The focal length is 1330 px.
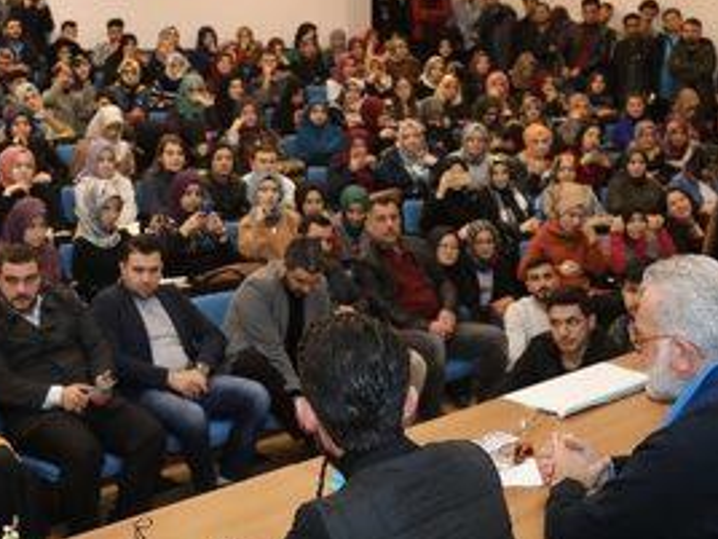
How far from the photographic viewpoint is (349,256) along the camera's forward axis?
22.2ft

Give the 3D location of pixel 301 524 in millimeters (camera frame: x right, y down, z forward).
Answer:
(-93, 409, 2133)

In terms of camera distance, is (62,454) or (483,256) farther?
(483,256)

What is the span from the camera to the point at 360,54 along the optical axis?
1430 centimetres

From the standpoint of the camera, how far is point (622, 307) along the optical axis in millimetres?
7160

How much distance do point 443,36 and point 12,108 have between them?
7142mm

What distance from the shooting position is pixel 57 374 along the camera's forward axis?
508 cm

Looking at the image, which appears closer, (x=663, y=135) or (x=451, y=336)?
(x=451, y=336)

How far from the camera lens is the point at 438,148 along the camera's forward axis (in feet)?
34.0

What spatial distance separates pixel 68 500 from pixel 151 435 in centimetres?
42

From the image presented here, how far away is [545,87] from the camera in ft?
45.3

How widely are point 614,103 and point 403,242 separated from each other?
26.4 feet

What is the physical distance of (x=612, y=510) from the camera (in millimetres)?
2779

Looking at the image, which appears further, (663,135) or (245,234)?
(663,135)

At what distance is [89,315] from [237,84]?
24.0 ft

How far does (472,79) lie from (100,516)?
34.8ft

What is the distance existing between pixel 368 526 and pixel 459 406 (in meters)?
4.86

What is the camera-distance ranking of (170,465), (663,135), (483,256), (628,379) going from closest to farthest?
(628,379), (170,465), (483,256), (663,135)

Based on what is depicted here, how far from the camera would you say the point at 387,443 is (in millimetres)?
2270

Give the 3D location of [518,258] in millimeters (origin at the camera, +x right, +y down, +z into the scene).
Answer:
(902, -59, 7682)

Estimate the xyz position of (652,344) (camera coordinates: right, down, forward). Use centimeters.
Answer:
(65, 17, 304)

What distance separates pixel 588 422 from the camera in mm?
4073

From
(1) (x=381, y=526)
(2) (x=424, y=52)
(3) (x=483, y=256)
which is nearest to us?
(1) (x=381, y=526)
